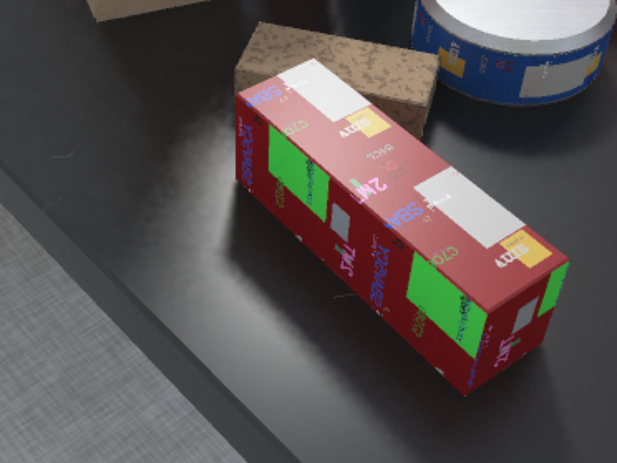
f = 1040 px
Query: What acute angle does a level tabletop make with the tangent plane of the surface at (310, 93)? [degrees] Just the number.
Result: 0
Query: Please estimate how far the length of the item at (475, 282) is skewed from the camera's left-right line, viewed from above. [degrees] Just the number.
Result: 51
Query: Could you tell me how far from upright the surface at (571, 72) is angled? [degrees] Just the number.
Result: 0
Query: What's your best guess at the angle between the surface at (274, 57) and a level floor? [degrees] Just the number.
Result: 0
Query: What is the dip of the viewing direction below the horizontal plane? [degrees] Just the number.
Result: 46
